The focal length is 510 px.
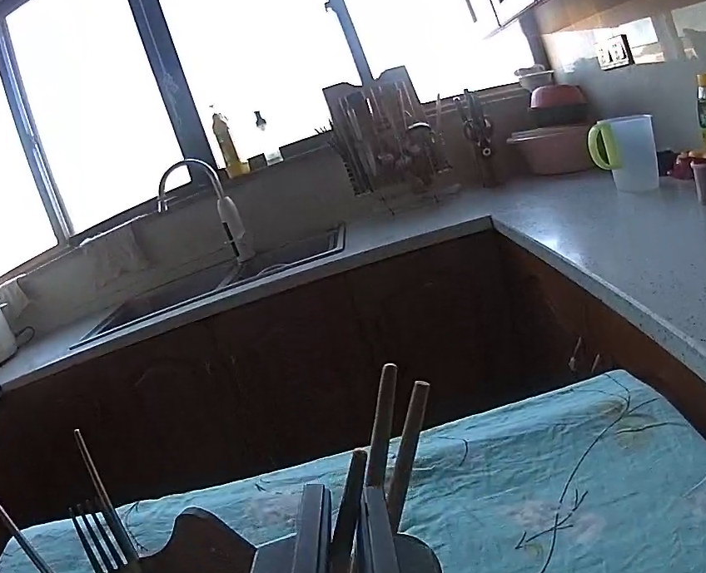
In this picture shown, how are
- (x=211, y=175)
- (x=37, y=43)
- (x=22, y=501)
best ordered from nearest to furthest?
(x=22, y=501) < (x=211, y=175) < (x=37, y=43)

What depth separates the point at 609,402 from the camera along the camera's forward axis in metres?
0.44

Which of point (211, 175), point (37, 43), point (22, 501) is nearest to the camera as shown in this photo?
point (22, 501)

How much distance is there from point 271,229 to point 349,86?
528 millimetres

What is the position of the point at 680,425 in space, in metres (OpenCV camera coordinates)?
(0.293, 0.111, 0.376)

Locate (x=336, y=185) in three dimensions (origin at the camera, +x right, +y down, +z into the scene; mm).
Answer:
(-50, -323, 1622)

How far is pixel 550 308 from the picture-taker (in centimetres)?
86.8

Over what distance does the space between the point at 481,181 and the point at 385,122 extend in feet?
1.10

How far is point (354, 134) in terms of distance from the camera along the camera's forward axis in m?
1.43

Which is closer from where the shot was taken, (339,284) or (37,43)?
(339,284)

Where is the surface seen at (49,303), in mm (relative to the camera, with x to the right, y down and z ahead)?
(-1169, 29, 1740)

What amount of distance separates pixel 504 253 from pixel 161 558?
3.340 feet

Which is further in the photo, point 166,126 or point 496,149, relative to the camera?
point 166,126

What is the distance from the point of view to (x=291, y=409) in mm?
1262

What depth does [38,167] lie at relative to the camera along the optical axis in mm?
1784

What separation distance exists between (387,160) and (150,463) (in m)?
1.10

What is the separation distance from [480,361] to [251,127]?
1078 mm

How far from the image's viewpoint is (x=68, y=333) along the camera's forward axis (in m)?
1.52

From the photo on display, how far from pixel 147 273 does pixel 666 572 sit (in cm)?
174.6

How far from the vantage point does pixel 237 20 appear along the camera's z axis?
1691 mm

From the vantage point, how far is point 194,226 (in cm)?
167.2

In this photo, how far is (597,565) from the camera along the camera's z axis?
280 millimetres
